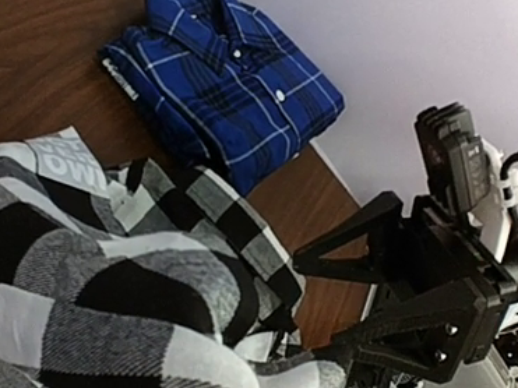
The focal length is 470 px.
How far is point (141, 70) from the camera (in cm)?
42.3
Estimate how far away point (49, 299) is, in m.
0.120
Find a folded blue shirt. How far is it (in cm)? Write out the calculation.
Pixel: (224, 81)
Endpoints: (145, 11), (292, 158)
Size in the image = sqrt((292 - 145)^2 + (158 - 11)^2) = 208 px
Actual size ≈ 22.9 cm
Depth = focal length * actual size / size in the image = 470 * 22.9 / 208 = 51.7 cm
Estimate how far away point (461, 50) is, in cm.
54.1
